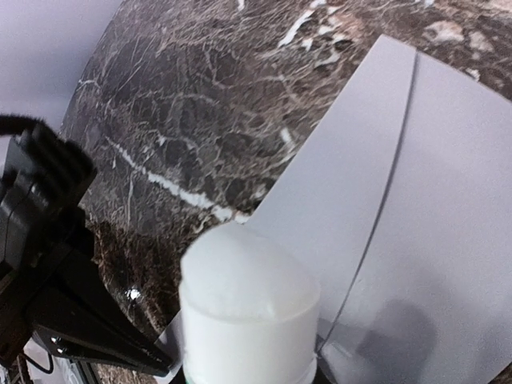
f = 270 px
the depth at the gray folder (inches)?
roughly 3.2 inches
